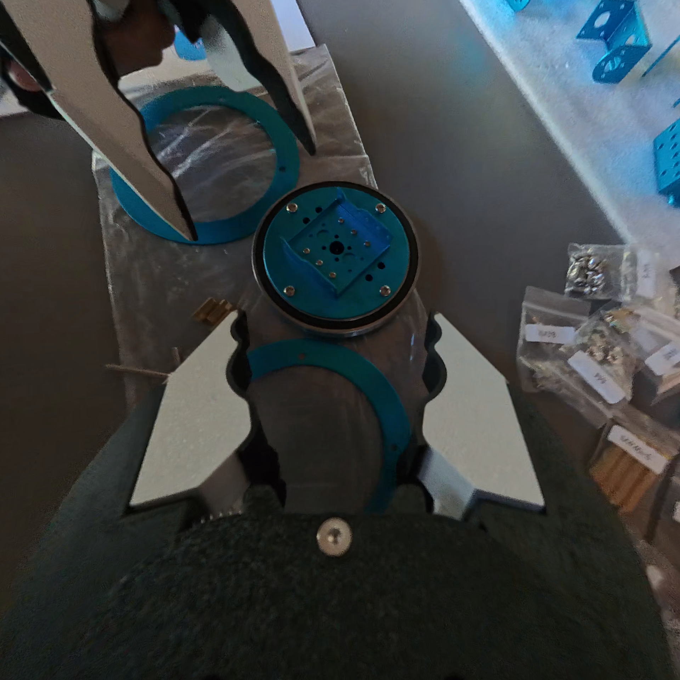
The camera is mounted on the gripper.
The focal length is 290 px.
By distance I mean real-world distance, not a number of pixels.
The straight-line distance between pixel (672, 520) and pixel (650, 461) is 0.031 meters.
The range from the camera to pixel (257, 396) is 0.159 meters.
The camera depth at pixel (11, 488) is 0.144 meters.
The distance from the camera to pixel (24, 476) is 0.145 meters.
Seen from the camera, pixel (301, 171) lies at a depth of 0.192 meters.
